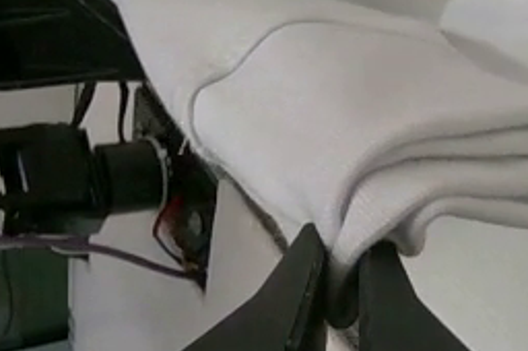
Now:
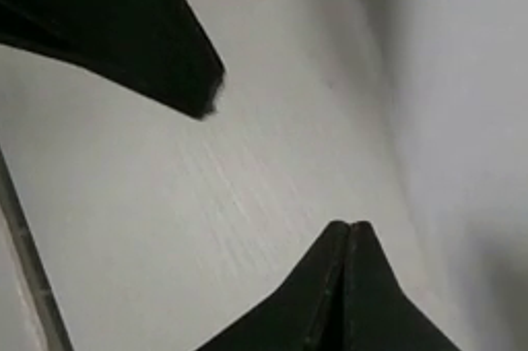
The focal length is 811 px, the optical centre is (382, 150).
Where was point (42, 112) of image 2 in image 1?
hidden
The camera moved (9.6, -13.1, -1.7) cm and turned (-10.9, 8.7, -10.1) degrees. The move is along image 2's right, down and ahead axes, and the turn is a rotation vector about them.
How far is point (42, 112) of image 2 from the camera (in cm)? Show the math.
Same point in image 1: hidden, so can't triangulate
Depth by eye: about 49.4 cm
